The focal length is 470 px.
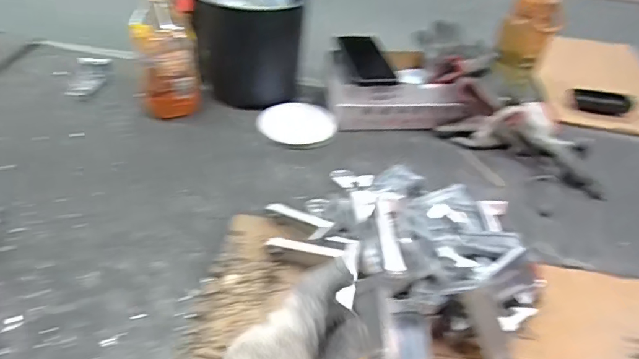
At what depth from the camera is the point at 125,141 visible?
725mm

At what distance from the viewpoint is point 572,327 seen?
50.5cm

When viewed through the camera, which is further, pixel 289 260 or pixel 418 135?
pixel 418 135

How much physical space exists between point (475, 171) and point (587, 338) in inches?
11.24

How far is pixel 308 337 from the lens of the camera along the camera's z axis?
0.289 meters

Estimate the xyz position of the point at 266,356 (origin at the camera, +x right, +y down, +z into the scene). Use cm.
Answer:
(-3.1, 10.4, 27.4)

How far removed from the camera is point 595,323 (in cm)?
51.2

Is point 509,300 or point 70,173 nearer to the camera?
point 509,300

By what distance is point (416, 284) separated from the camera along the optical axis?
1.532 ft

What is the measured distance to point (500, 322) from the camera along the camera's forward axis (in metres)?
0.469

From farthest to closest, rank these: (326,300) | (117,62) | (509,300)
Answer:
(117,62)
(509,300)
(326,300)

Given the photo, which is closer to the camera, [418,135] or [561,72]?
[418,135]

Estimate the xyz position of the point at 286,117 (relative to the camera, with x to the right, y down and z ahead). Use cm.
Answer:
(-5.4, -10.1, 76.3)

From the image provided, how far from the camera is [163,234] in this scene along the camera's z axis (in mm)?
564

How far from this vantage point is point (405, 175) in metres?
0.646

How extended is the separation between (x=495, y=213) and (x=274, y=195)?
0.923 feet

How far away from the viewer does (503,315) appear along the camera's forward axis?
47.4 centimetres

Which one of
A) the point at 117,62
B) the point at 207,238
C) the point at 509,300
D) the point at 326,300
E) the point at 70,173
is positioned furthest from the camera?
the point at 117,62

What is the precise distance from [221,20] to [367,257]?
1.600 feet

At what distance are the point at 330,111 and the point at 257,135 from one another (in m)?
0.131

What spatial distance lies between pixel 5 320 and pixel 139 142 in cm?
33.4

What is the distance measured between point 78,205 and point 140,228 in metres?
0.091

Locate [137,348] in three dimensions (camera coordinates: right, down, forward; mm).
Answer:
(-174, 162, 446)
